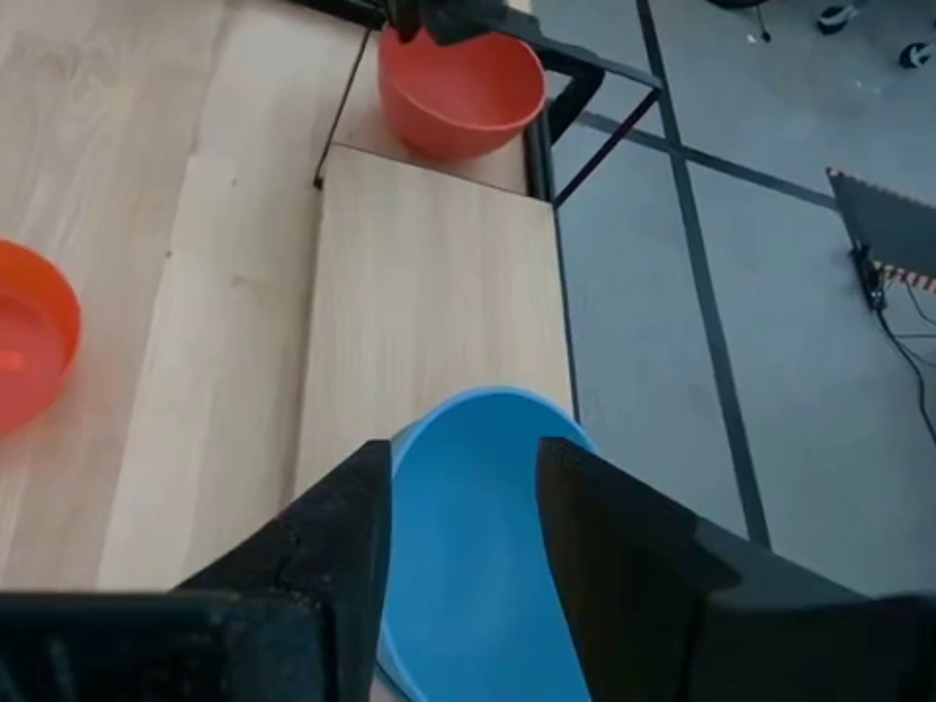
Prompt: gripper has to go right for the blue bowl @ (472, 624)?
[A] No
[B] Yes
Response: [B]

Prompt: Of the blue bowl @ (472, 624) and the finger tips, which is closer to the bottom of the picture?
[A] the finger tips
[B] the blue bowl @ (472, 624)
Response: [B]

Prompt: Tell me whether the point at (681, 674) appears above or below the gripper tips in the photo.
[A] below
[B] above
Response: [A]

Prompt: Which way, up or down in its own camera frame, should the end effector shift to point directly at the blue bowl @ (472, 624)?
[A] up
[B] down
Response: [B]

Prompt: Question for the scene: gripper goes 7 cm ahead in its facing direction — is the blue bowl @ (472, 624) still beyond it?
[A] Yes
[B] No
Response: [A]

